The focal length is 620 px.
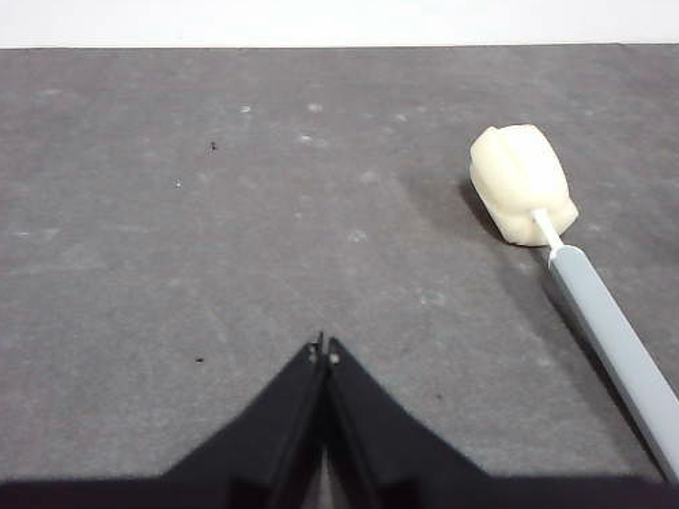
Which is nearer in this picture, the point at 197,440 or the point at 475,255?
the point at 197,440

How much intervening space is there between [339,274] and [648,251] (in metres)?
0.196

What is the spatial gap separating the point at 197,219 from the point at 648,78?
52.9 cm

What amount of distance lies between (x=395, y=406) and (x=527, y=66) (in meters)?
0.664

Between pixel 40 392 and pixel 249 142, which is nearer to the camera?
pixel 40 392

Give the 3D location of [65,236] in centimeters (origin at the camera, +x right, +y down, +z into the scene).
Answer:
(-16.6, -1.1, 37.2)

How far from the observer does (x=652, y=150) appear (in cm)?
51.7

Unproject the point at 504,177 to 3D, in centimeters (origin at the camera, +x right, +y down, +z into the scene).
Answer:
(10.0, -4.7, 37.8)

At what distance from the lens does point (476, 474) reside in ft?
0.255

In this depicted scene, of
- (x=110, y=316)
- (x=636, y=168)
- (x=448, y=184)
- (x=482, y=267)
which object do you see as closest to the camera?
(x=110, y=316)

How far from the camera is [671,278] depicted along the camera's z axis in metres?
0.370

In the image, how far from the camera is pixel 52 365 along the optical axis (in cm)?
28.5

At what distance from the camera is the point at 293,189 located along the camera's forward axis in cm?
43.5

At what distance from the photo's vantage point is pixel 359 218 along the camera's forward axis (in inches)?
16.05

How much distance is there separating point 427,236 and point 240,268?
122 millimetres

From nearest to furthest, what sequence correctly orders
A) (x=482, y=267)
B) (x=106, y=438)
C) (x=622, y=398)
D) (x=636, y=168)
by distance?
(x=106, y=438)
(x=622, y=398)
(x=482, y=267)
(x=636, y=168)

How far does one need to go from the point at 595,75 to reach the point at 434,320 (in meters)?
0.470

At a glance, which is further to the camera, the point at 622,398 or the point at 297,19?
the point at 297,19

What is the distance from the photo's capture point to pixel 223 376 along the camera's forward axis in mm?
285

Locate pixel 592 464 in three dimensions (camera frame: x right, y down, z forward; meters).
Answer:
(0.103, 0.085, 0.258)

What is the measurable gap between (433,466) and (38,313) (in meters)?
0.283

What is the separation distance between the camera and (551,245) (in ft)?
1.155

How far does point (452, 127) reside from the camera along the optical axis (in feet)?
1.778
